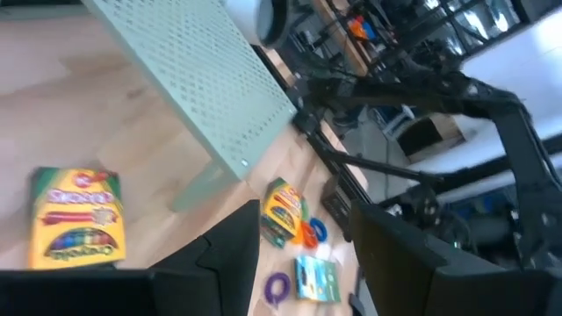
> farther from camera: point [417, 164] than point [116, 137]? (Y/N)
Y
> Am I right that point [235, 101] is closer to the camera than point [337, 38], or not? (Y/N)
Y
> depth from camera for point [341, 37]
Estimated at 186.9 centimeters.
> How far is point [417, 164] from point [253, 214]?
Roughly 508.4 centimeters in a straight line.
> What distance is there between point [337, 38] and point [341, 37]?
That's roughly 2.3 centimeters.
